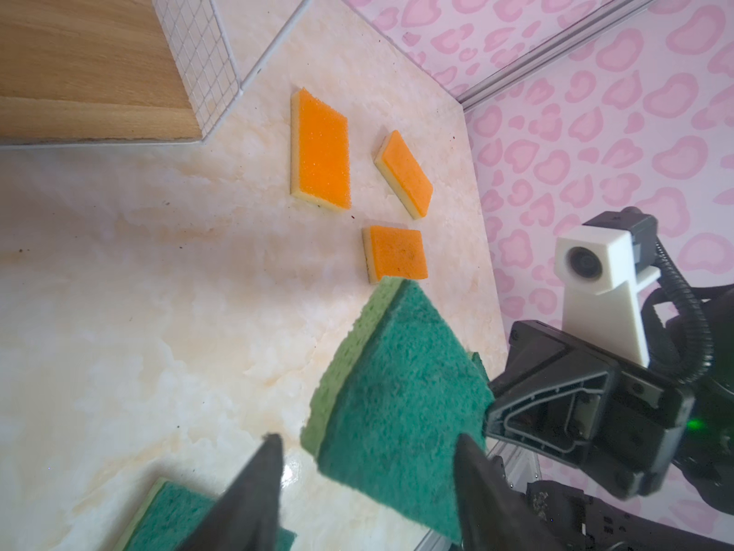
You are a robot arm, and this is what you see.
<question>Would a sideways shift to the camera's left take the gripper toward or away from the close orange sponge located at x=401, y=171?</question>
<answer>away from</answer>
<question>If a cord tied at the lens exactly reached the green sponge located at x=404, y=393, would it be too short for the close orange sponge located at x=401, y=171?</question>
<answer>yes</answer>
